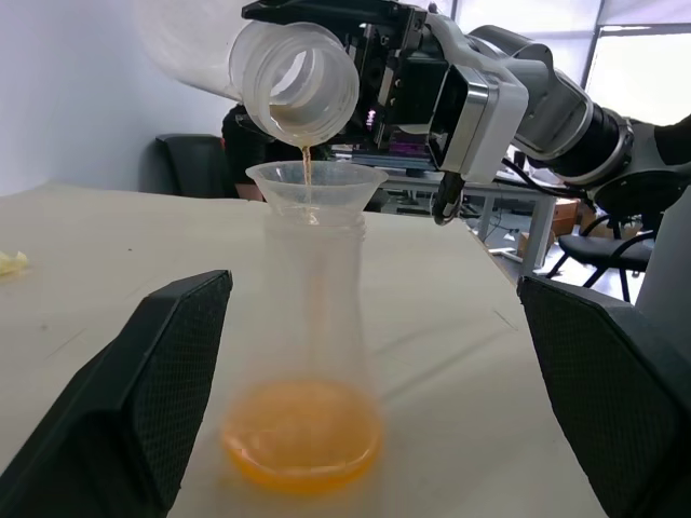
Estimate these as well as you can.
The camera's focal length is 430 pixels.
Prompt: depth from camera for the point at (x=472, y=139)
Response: About 18.9 centimetres

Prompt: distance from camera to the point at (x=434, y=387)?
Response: About 28.3 centimetres

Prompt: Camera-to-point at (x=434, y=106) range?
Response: About 20.0 centimetres

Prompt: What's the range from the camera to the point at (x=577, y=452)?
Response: About 7.6 centimetres

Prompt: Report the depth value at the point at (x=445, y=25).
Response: About 20.4 centimetres

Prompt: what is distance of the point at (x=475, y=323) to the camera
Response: About 37.5 centimetres

